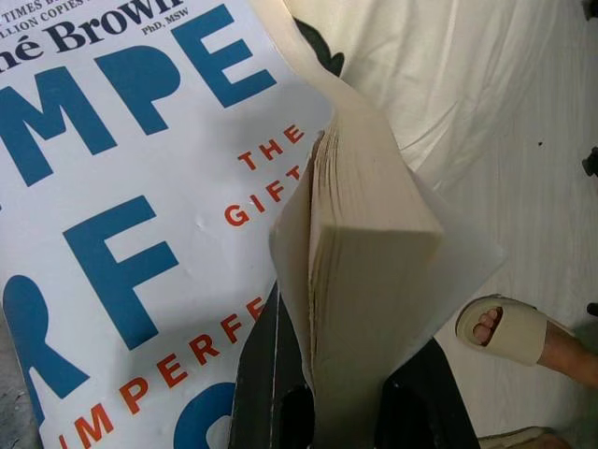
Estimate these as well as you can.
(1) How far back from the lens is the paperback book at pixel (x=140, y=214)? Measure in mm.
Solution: 114 millimeters
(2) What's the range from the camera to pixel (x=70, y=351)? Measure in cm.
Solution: 10.0 centimeters
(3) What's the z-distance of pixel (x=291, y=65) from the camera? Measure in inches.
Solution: 5.6 inches
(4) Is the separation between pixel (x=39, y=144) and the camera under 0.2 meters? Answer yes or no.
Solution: Yes
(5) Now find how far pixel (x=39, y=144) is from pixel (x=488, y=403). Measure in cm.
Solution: 81.0 centimeters
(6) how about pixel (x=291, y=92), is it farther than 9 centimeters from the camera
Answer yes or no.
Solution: Yes
